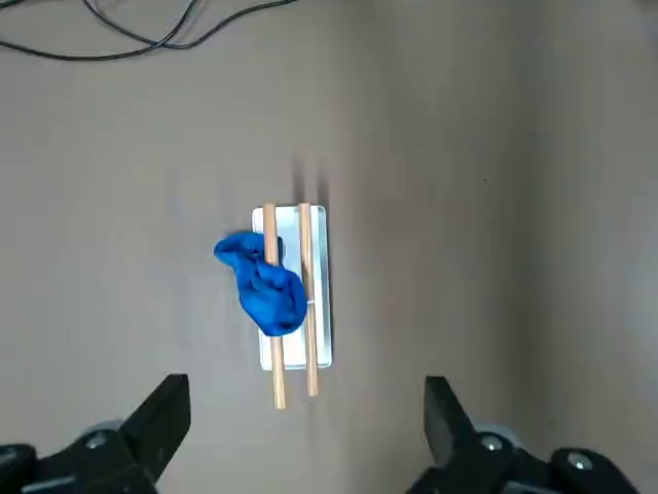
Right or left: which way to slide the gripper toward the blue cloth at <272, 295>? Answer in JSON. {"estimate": "left"}
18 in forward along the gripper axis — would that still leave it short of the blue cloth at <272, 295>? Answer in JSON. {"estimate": false}
